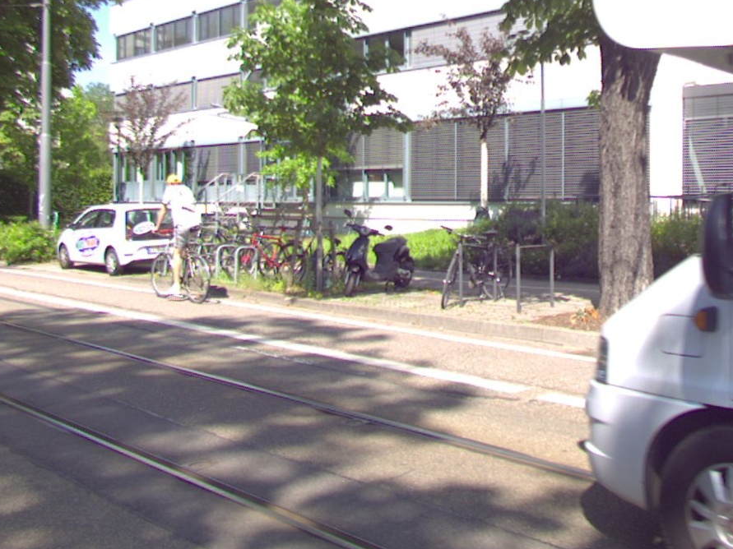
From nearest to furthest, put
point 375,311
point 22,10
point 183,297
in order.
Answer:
point 375,311 < point 183,297 < point 22,10

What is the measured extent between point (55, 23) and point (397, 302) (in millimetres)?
15731

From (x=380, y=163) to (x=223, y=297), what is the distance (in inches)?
658

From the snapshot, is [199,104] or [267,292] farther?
[199,104]

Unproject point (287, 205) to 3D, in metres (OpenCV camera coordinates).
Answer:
(-2.70, -2.34, 28.86)

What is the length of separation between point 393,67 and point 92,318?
6.00 meters

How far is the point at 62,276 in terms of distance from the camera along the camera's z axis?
19038 mm

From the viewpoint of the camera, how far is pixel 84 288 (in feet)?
51.3

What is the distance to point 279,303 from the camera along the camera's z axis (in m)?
13.2

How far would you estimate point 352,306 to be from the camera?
1238 cm

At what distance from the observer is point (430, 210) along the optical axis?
85.8ft

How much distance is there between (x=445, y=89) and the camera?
25.3m

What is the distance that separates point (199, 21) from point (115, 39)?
834cm

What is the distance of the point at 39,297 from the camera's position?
14.4 metres

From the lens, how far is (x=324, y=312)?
12400 mm

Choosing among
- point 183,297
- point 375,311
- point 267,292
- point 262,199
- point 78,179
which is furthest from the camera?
point 78,179

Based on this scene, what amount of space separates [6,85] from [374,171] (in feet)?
36.8

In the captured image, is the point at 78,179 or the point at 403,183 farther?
the point at 78,179

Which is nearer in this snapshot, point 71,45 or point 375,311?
point 375,311

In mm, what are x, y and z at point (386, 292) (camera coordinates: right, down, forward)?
(349, 276, 13648)

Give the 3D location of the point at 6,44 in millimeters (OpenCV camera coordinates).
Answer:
(-9654, -6095, 22936)

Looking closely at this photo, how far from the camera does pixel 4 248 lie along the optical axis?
22044 millimetres

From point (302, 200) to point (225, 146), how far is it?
32.5ft
